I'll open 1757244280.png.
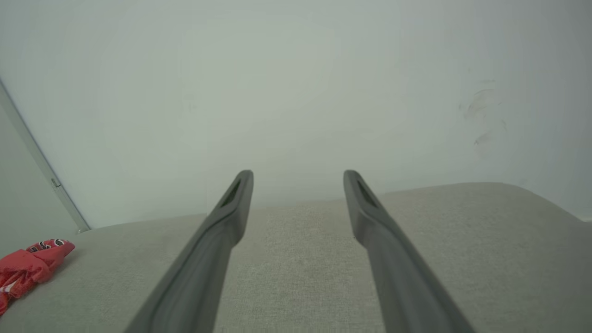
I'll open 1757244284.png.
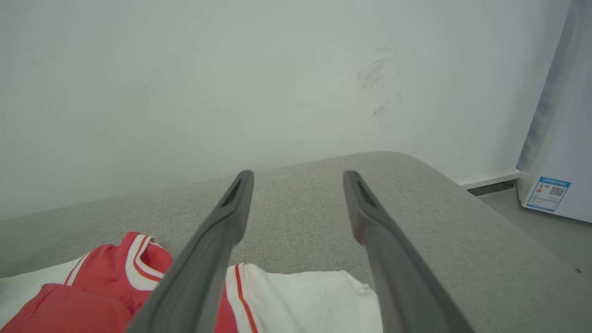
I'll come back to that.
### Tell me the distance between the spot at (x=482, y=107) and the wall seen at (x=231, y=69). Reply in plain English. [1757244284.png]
Somewhere around 27.3 in.

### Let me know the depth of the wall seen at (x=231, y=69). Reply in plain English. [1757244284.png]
I'd say 19.5 in.

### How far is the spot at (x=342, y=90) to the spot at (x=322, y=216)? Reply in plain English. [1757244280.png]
I get 13.0 in.

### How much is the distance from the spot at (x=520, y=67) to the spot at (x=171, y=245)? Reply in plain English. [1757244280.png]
It's about 33.6 in.

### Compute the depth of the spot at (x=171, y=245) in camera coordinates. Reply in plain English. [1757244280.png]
16.7 in or so.

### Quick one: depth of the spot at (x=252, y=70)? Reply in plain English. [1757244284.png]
The depth is 19.8 in.

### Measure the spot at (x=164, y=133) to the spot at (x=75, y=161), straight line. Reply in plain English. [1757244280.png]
About 15.7 in, straight-line.

